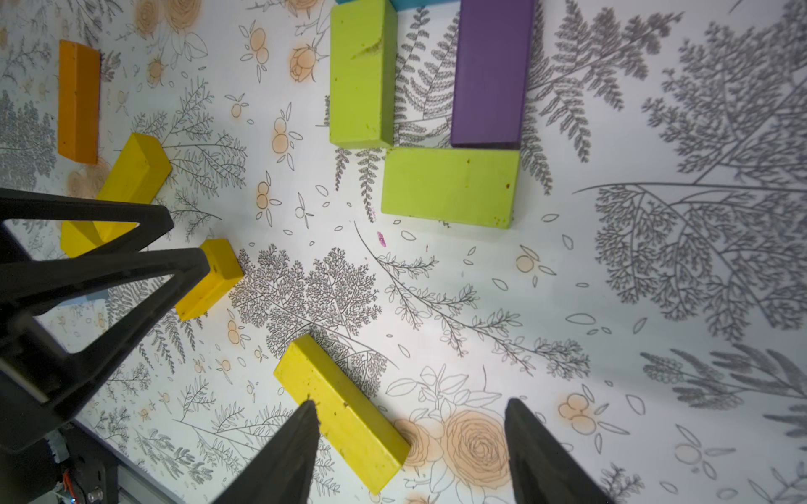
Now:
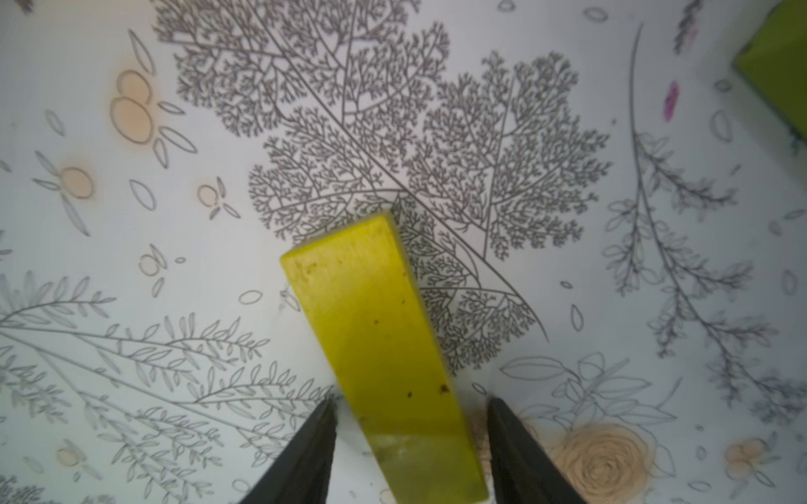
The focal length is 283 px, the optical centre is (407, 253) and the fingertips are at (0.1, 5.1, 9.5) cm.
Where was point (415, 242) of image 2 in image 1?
[323, 342]
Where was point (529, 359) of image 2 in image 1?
[395, 382]
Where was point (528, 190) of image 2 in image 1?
[351, 301]
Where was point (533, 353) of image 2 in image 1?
[395, 378]
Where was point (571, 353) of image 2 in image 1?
[414, 371]
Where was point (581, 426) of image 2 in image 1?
[447, 417]
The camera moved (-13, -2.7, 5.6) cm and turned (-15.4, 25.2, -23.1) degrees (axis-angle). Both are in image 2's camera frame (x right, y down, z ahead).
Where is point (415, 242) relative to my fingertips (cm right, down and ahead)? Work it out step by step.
In image 1: (323, 342)
Lens distortion: small
Without the rotation = (323, 342) rotated by (15.4, -25.2, 23.1) degrees = (141, 199)
Parallax in x = 141 - 415 = -274 px
Pixels from centre = 141 - 407 = -266 px
Depth = (focal length * move right - pixels from centre * move ahead) / parallax = (283 * (-13) - (-266) * 5.6) / (-274) = (-3679 - (-1489.6)) / (-274) = -2189.4 / (-274) = 8.0 cm
Right of the camera = (x - centre x) * depth / focal length = (415 - 407) * 8.0 / 283 = 0.2 cm
Down from the camera = (y - centre y) * depth / focal length = (242 - 253) * 8.0 / 283 = -0.3 cm
From the fingertips = (right, down, depth) - fingertips = (0.2, -0.3, 8.0) - (0.1, 5.1, 9.5) = (0.1, -5.4, -1.5) cm
Is that point where the fingertips would close? no
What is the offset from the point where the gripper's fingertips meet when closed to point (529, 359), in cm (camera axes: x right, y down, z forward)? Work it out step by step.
In image 1: (395, 382)
Lens distortion: small
Without the rotation = (395, 382) rotated by (15.4, -25.2, 23.1) degrees = (227, 270)
Parallax in x = 227 - 529 = -302 px
Pixels from centre = 227 - 407 = -180 px
Depth = (focal length * move right - pixels from centre * move ahead) / parallax = (283 * (-13) - (-180) * 5.6) / (-302) = (-3679 - (-1008)) / (-302) = -2671 / (-302) = 8.8 cm
Right of the camera: about 3.8 cm
Down from the camera: about 3.1 cm
From the fingertips = (right, down, depth) - fingertips = (3.8, 3.1, 8.8) - (0.1, 5.1, 9.5) = (3.7, -2.0, -0.7) cm
Is that point where the fingertips would close? no
